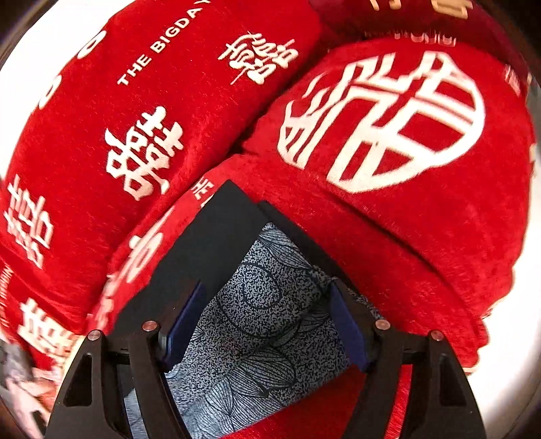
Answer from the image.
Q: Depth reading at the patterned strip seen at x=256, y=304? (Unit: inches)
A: 4.7
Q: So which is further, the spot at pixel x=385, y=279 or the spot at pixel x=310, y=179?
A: spot at pixel x=310, y=179
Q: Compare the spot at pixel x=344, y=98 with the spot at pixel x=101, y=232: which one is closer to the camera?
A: spot at pixel x=344, y=98
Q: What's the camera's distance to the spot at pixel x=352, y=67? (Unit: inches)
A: 8.8
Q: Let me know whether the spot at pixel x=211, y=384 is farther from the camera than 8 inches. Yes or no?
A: No
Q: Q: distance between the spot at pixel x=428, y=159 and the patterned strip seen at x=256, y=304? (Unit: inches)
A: 6.3
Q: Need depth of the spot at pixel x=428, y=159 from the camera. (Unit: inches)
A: 4.5
